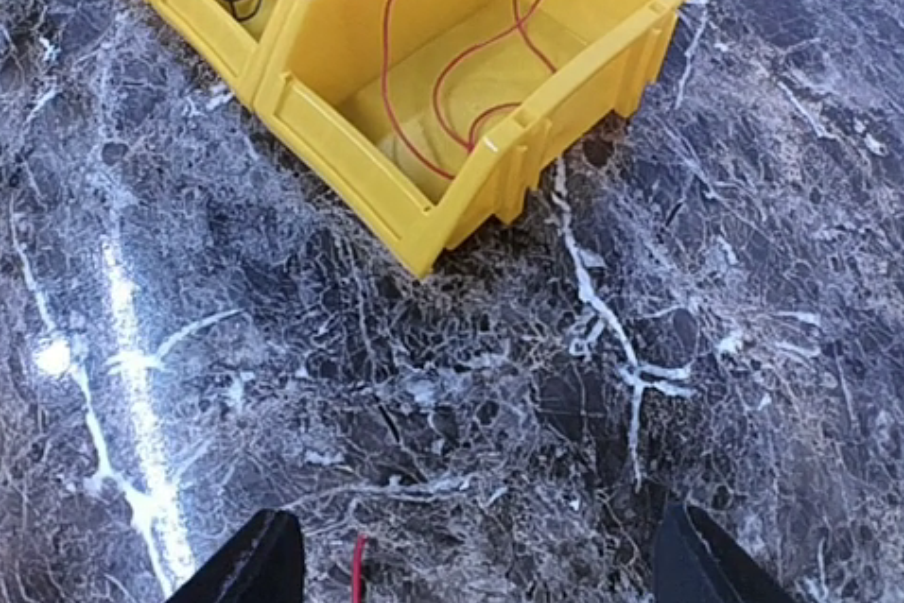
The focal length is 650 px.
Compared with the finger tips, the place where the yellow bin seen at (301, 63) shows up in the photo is higher.
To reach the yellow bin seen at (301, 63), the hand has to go left.
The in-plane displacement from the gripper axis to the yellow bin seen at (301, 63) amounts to 0.080 m to the left and 0.028 m up.
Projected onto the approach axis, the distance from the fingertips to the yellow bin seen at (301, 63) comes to 0.222 m.
